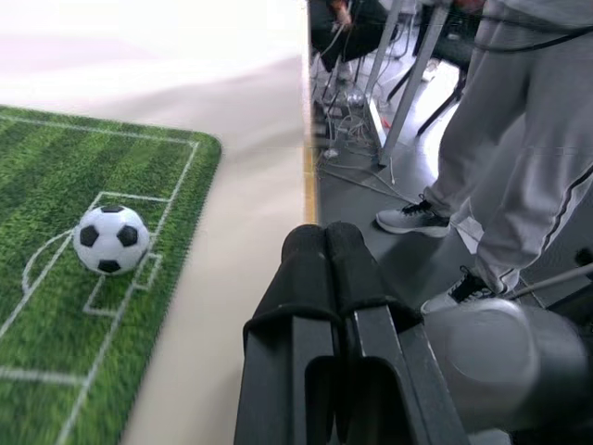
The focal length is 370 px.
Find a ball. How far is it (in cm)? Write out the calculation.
Location: (109, 239)
Opposite edges: (95, 208), (127, 271)
Span in the image = sqrt((127 - 95)^2 + (271 - 208)^2) = 71 px
True span ≈ 2.4 cm
Distance from the camera = focal length * true span / span in the image = 370 * 2.4 / 71 = 12.5 cm
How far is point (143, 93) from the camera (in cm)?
24.2
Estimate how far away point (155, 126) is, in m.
0.210
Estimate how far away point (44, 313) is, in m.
0.115
